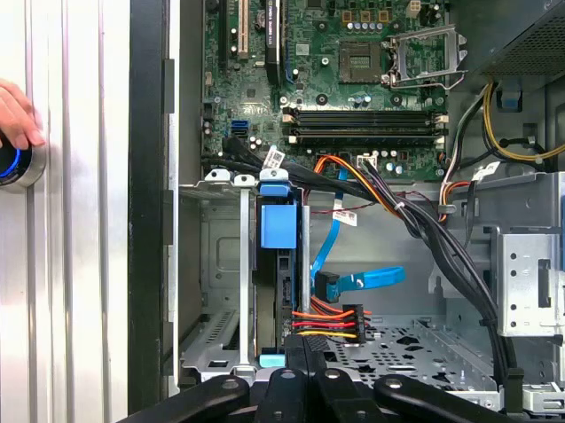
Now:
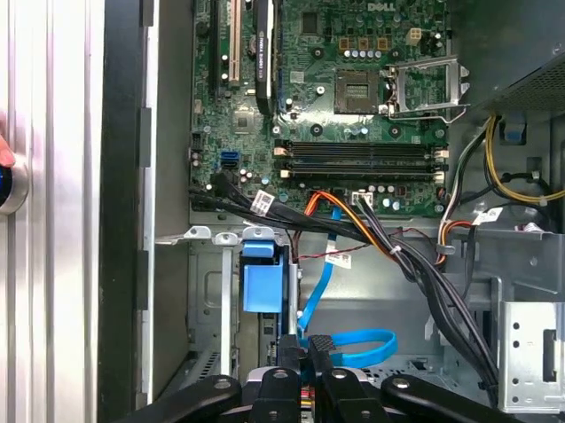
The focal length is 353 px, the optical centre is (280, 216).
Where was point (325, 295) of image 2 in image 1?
[333, 258]
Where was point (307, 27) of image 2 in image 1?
[311, 1]
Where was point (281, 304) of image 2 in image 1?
[296, 241]
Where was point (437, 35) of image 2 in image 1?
[436, 7]
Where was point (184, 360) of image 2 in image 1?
[197, 320]
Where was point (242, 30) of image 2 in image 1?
[250, 5]
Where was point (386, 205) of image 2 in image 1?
[389, 169]
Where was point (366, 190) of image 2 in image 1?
[370, 154]
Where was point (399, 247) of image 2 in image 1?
[403, 204]
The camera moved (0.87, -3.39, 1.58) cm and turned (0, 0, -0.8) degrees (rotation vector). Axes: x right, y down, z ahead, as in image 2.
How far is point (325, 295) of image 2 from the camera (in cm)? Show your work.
Match in image 1: (333, 258)
Lens distortion: small
Without the rotation = (333, 258) rotated by (0, 0, 0.8) degrees = (332, 259)
Shift in y = 259 - 295 = -36 px
Pixels from centre = 259 - 216 = 43 px
Depth = (focal length * move down - pixels from centre * move ahead) / shift = (353 * (-3.39) - 43 * 1.58) / (-36) = (-1196.67 - 67.94) / (-36) = -1264.61 / (-36) = 35.1 cm
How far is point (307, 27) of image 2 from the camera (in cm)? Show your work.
Match in image 1: (311, 1)
Lens distortion: small
Without the rotation = (311, 1) rotated by (0, 0, 0.8) degrees = (314, 1)
Shift in y = 1 - 27 = -26 px
Pixels from centre = 1 - 216 = -215 px
Depth = (focal length * move down - pixels from centre * move ahead) / shift = (353 * (-3.39) - (-215) * 1.58) / (-26) = (-1196.67 - (-339.7)) / (-26) = -856.97 / (-26) = 33.0 cm
